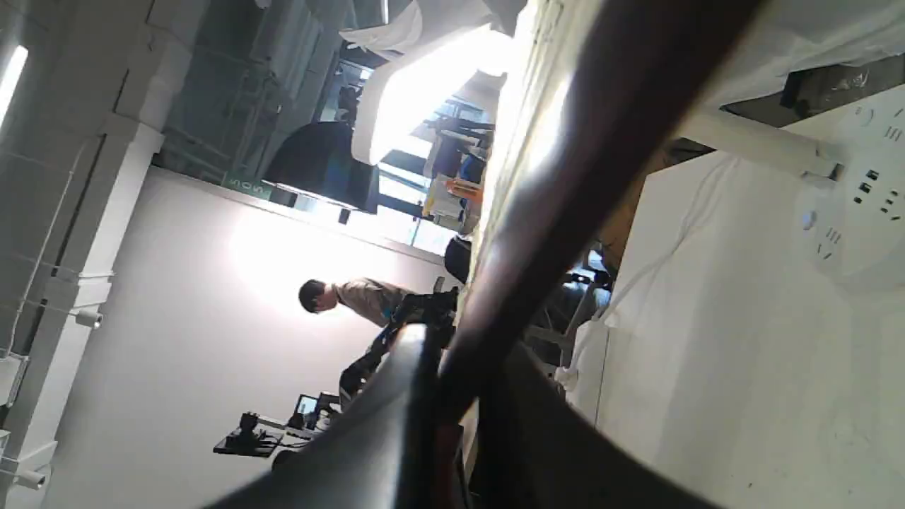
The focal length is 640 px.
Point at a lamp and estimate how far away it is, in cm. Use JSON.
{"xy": [315, 170], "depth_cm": 375.9}
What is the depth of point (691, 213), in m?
0.797
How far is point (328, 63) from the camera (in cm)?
561.1
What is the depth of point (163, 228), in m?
4.301
